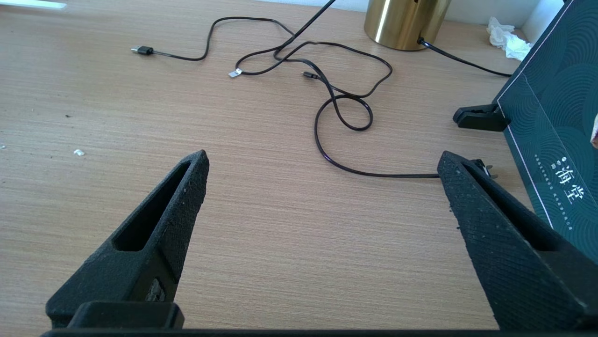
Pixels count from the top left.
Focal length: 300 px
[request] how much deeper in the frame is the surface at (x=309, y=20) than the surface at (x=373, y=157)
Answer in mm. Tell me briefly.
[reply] It's 134mm deeper.
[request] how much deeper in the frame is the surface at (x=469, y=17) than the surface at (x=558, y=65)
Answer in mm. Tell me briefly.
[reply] It's 219mm deeper.
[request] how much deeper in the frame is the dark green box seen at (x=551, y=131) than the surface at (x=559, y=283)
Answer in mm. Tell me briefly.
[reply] It's 240mm deeper.
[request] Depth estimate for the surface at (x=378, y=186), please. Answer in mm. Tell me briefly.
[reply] It's 322mm away.
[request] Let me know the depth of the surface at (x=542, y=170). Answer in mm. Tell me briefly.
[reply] It's about 309mm away.
